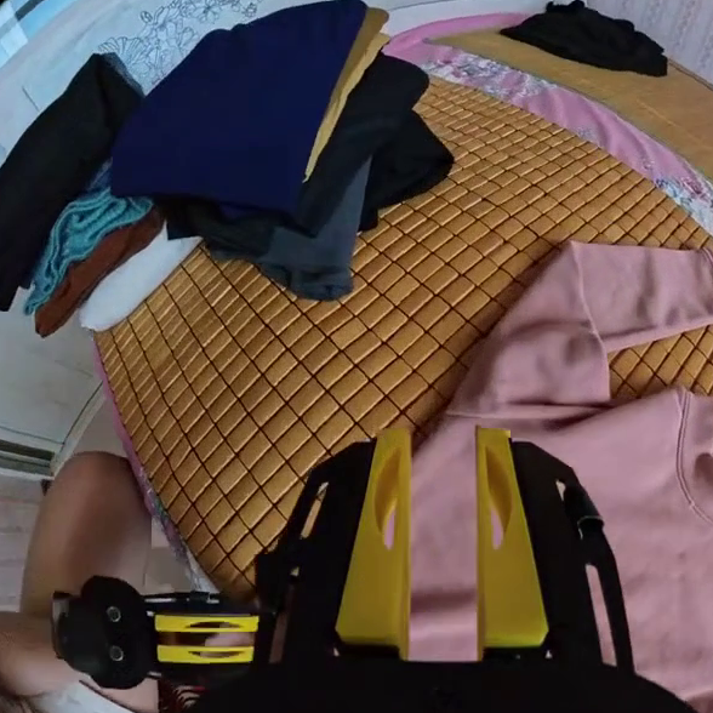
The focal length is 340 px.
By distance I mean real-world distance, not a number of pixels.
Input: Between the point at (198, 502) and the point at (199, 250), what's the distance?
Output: Roughly 37.4 cm.
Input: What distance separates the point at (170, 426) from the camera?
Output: Roughly 40.9 cm.
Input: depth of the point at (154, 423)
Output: Roughly 41.8 cm.
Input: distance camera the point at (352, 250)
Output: Roughly 40.6 cm.
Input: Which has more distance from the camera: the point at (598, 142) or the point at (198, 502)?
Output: The point at (598, 142).
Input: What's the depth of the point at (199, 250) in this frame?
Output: Roughly 52.5 cm.
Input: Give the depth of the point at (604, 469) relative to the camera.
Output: Roughly 25.8 cm.
